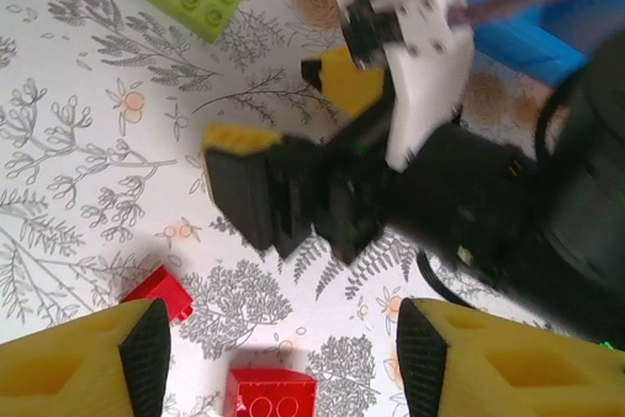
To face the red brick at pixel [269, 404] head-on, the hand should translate 0.6 cm left and 17.3 cm down.
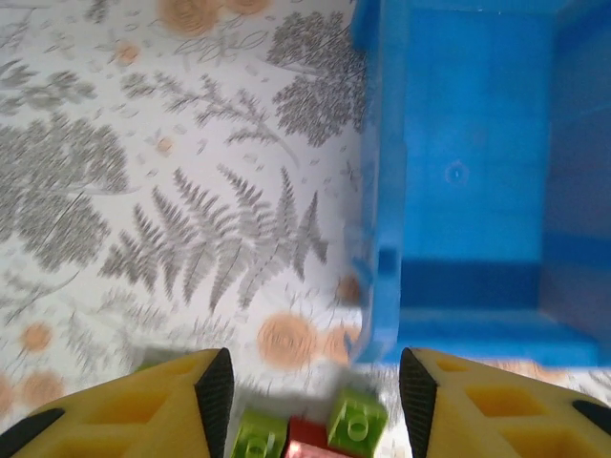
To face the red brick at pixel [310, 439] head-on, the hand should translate 0.1 cm left and 15.7 cm down.
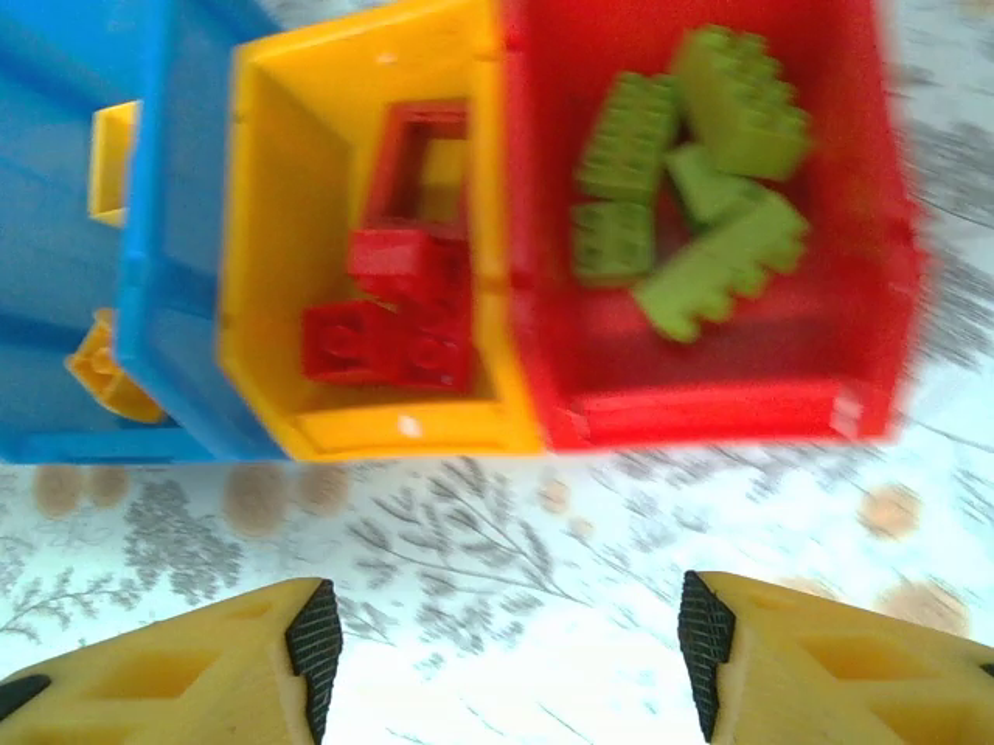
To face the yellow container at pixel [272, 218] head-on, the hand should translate 9.9 cm left and 2.1 cm up.
